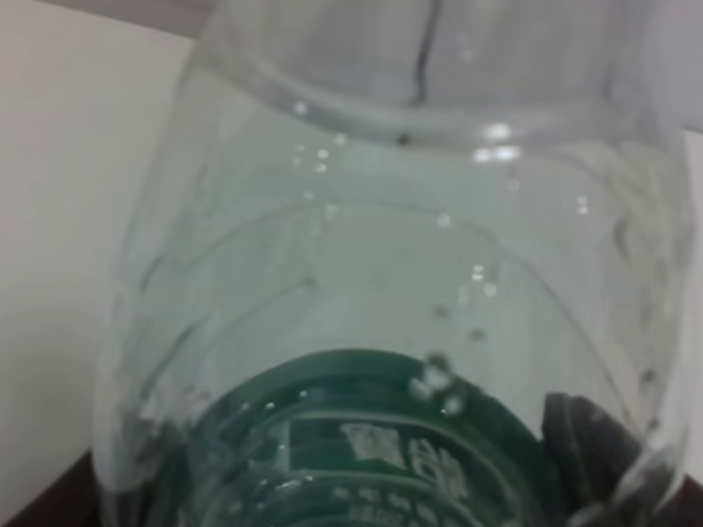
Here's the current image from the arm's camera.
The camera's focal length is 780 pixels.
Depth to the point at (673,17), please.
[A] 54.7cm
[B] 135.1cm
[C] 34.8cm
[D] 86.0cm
C
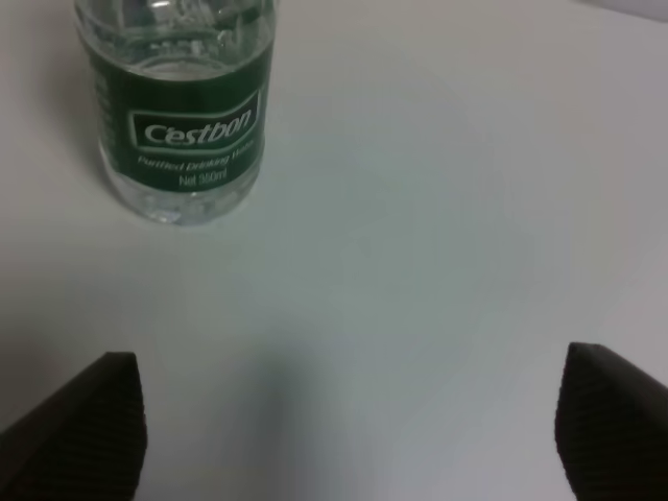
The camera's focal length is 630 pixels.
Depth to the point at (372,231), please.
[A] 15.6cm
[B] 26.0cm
B
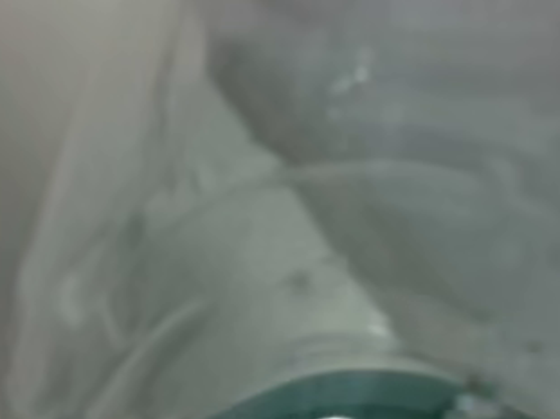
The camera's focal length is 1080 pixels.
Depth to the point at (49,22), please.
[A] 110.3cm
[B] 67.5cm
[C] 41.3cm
C
